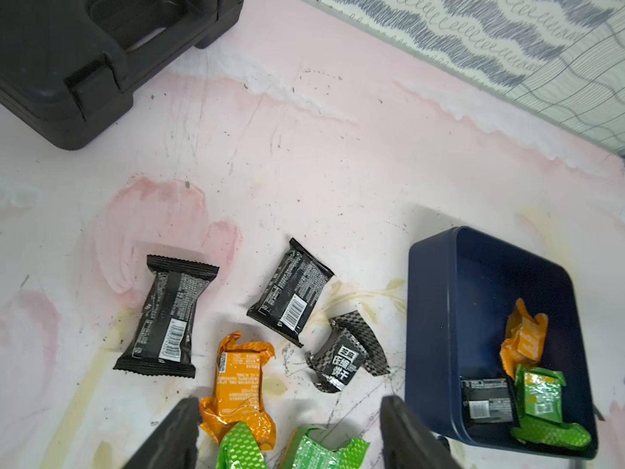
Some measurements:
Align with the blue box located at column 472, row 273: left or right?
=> Looks like right.
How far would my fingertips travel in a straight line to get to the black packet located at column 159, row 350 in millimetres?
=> My estimate: 141 millimetres.
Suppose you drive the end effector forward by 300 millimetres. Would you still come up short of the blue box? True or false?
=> false
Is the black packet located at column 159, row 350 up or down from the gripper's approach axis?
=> Move the gripper down.
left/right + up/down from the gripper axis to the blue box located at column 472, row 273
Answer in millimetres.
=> The gripper should go 228 millimetres to the right and 99 millimetres down.
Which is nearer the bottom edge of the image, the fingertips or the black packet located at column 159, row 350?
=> The fingertips are closer to the bottom edge than the black packet located at column 159, row 350.
